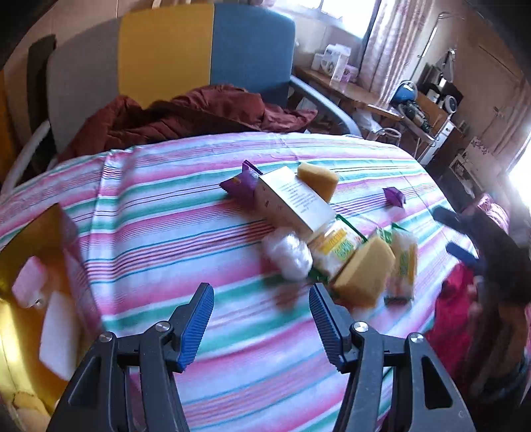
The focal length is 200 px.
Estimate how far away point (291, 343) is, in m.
0.189
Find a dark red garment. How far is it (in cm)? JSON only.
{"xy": [209, 110], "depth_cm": 40.8}
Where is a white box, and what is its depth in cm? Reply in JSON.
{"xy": [288, 203], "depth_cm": 22.9}
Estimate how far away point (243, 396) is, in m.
0.149
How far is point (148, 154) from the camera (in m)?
0.299
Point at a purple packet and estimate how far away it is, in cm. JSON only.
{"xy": [395, 197], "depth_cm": 33.4}
